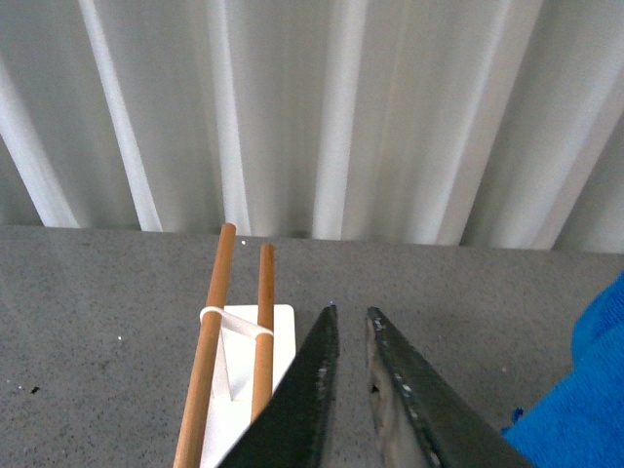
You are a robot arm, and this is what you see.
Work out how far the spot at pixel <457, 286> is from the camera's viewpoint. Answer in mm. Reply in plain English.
The spot at pixel <457, 286> appears at a camera distance of 555 millimetres.

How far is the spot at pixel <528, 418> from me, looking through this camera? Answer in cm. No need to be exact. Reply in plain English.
The spot at pixel <528, 418> lies at roughly 19 centimetres from the camera.

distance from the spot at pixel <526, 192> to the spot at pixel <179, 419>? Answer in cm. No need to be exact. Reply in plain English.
The segment joining the spot at pixel <526, 192> and the spot at pixel <179, 419> has a length of 55 centimetres.

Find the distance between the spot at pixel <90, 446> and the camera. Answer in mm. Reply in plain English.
The estimated depth of the spot at pixel <90, 446> from the camera is 345 millimetres.

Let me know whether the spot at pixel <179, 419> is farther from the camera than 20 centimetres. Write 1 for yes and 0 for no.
1

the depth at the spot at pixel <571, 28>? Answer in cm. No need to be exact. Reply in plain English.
The spot at pixel <571, 28> appears at a camera distance of 46 centimetres.

